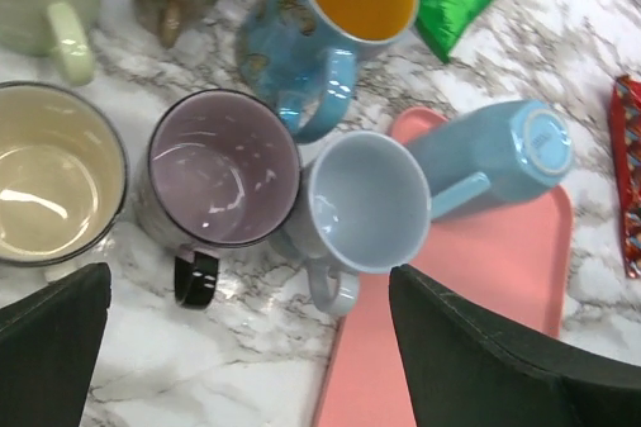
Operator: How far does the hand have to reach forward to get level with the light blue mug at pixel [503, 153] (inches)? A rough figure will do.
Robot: 6
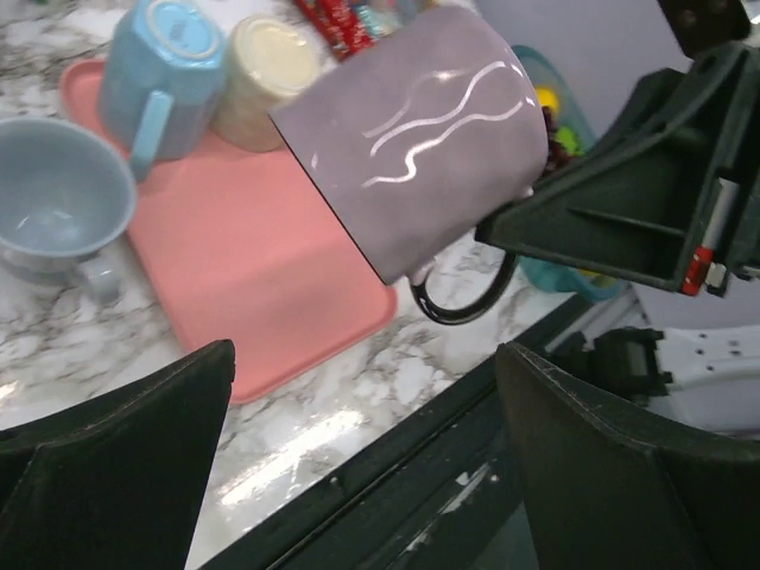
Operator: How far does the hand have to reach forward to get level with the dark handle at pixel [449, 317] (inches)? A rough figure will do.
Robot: 2
